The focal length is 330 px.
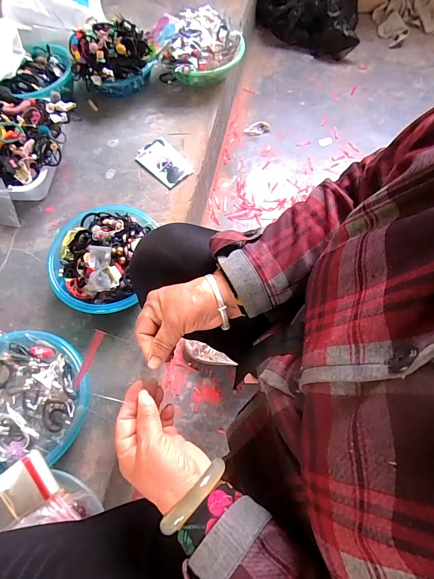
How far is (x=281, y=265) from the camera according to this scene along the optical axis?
1.144 feet

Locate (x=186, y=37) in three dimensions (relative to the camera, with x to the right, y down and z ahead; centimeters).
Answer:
(-8.0, -66.9, 84.7)

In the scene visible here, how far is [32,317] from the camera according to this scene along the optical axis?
0.65m

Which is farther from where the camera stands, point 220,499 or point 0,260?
point 0,260

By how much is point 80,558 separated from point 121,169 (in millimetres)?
746

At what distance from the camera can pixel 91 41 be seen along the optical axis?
78.1cm

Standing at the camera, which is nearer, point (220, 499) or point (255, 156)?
point (220, 499)

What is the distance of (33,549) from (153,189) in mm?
671

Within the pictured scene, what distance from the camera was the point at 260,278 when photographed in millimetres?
345

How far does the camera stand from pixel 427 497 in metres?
0.16

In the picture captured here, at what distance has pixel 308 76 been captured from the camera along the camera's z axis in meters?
1.23

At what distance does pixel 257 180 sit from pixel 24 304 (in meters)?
0.74

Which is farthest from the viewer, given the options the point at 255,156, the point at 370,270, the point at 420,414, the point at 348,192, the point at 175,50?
the point at 255,156

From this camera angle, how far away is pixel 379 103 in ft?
3.89

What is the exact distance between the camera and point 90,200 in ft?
2.52

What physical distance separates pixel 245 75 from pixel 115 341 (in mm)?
1119

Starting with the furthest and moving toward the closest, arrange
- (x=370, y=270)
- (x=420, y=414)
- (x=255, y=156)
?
(x=255, y=156)
(x=370, y=270)
(x=420, y=414)

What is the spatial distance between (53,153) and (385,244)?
29.30 inches

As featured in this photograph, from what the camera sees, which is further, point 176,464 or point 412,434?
point 176,464

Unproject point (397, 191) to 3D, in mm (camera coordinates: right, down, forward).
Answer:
(117, -65, 217)

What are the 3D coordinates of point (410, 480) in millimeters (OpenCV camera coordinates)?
(93, 92, 166)

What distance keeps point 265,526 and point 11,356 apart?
18.30 inches

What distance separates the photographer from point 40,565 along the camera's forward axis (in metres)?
0.36
